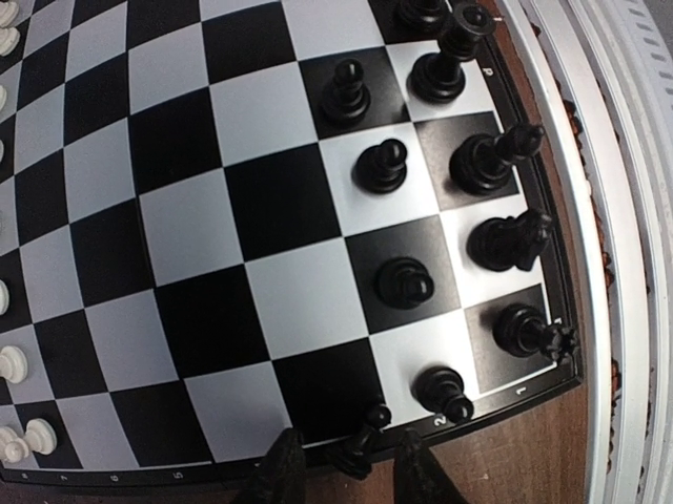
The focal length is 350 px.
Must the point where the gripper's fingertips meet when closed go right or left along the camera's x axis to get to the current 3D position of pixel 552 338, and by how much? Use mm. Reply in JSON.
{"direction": "right", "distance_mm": 55}

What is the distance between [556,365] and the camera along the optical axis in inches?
4.39

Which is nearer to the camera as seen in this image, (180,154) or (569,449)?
(180,154)

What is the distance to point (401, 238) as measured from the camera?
0.355 feet

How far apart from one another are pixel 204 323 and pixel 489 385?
9.7cm

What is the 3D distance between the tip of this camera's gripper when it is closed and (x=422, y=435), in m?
0.03

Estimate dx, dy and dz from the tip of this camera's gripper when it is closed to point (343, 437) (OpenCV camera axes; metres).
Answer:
(-0.002, 0.005, 0.014)

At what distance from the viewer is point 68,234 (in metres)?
0.10

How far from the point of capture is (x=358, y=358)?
107mm

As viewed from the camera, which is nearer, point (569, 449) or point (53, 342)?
point (53, 342)

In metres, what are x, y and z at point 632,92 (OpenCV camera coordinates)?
(0.151, -0.089, 0.130)

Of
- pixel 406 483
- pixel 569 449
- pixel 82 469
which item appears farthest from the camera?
pixel 569 449

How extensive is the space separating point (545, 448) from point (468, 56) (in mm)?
159

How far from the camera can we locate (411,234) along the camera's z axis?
109mm

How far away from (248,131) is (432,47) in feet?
0.24

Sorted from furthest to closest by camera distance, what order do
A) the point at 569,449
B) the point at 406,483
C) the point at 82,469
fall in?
1. the point at 569,449
2. the point at 82,469
3. the point at 406,483

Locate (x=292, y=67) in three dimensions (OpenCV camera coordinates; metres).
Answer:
(-0.018, -0.066, 0.107)

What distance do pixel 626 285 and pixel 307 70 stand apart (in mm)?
163

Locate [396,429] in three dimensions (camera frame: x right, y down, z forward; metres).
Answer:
(0.017, 0.056, 0.108)

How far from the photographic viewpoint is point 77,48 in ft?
0.34

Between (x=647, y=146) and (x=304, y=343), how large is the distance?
7.42 inches

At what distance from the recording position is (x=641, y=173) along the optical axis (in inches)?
5.15

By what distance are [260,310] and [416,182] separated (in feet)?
0.21

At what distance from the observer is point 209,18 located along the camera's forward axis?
0.11 meters

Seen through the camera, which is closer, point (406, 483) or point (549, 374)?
point (406, 483)

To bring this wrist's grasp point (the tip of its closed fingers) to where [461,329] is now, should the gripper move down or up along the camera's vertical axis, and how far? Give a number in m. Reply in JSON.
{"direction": "up", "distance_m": 0.031}

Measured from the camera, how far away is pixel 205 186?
0.346 feet
